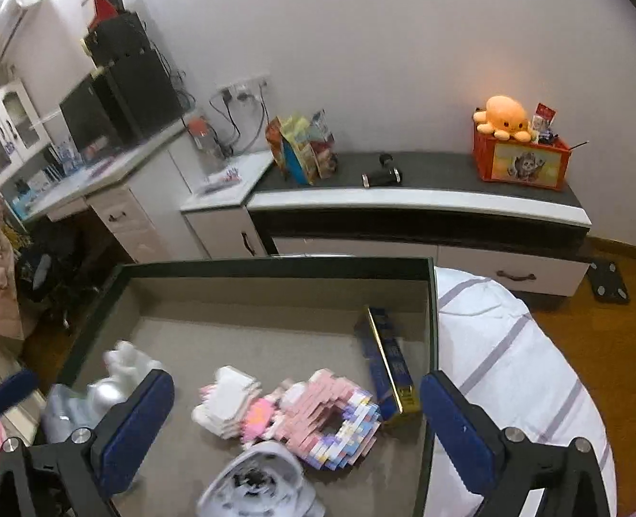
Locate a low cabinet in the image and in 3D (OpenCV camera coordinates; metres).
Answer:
(420,200), at (0.302, -0.173, 0.822)

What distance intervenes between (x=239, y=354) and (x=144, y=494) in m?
0.14

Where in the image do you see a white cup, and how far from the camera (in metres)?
[263,493], 0.104 metres

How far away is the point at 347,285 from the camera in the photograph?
20.0cm

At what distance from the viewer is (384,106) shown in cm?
97.5

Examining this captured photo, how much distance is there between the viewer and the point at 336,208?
0.91 m

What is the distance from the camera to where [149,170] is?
3.025 ft

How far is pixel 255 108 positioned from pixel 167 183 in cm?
46.8

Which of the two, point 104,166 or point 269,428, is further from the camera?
point 104,166

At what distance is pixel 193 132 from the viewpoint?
3.563 ft

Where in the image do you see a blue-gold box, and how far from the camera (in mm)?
(389, 369), 164 mm

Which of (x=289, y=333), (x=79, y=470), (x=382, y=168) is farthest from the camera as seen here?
(x=382, y=168)

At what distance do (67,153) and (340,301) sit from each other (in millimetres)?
2286

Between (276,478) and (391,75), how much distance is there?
44.07 inches

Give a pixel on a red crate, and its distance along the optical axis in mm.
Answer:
(522, 160), 739 mm

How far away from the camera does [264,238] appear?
1.09m

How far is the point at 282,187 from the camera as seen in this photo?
1.04 m

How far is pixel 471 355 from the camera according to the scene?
174 millimetres

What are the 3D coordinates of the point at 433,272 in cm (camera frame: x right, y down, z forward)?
(6.8, 0.7, 16.5)

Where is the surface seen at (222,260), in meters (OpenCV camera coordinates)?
(-0.073, 0.001, 0.217)

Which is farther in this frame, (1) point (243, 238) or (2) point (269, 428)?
(1) point (243, 238)
